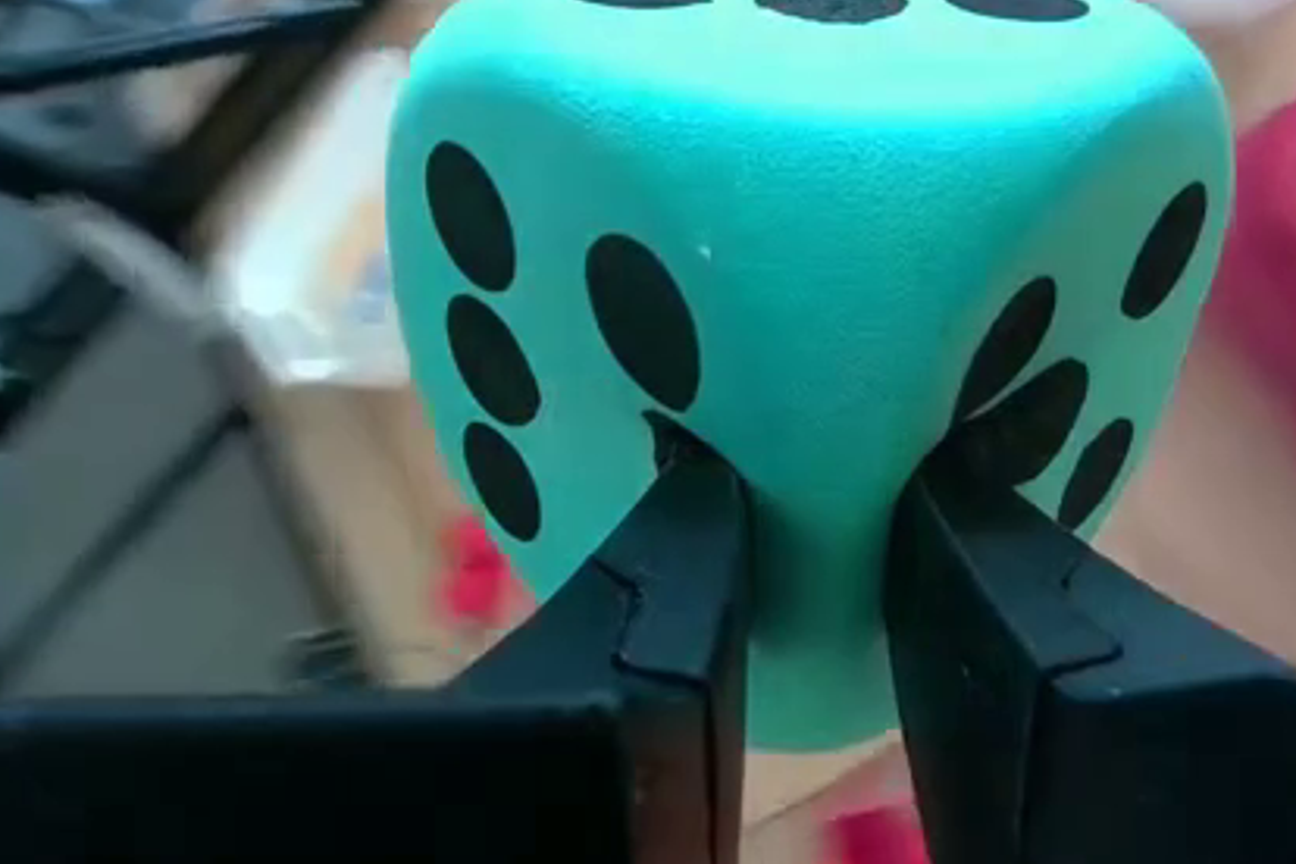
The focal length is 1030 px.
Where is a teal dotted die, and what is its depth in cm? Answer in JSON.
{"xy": [809, 164], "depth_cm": 8.6}
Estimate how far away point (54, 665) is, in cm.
207.2
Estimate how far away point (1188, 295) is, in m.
0.128
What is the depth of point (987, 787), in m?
0.070
